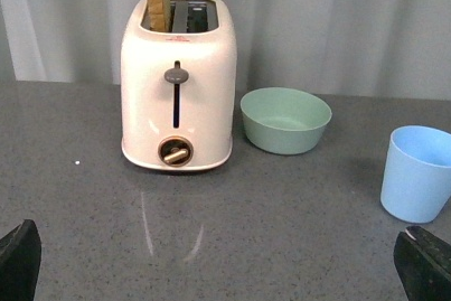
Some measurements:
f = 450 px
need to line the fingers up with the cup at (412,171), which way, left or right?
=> right
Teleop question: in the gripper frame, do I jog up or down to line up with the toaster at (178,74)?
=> down
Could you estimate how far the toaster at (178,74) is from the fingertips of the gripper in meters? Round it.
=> approximately 0.35 metres
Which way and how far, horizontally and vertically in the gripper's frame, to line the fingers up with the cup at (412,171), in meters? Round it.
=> 0.23 metres right, 0.17 metres down
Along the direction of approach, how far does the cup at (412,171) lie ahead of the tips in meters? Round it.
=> approximately 0.29 metres
